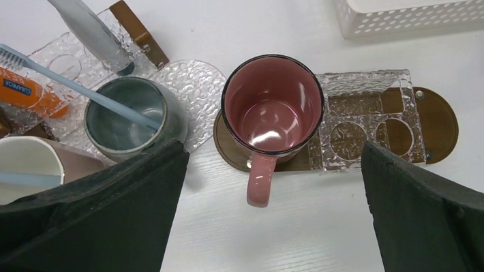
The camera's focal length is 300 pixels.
Q: lateral offset of the orange tube at [13, 89] from the end effector's fingertips. Report lengths in millimetres. Count left as positive.
259
Compute the lateral displacement of the brown wooden tray at [439, 122] from the center of the fingertips. Report lengths in millimetres. Positive means left.
-205
What distance lies between the maroon mug at [272, 96] and the tips of the gripper, in millimetres?
202
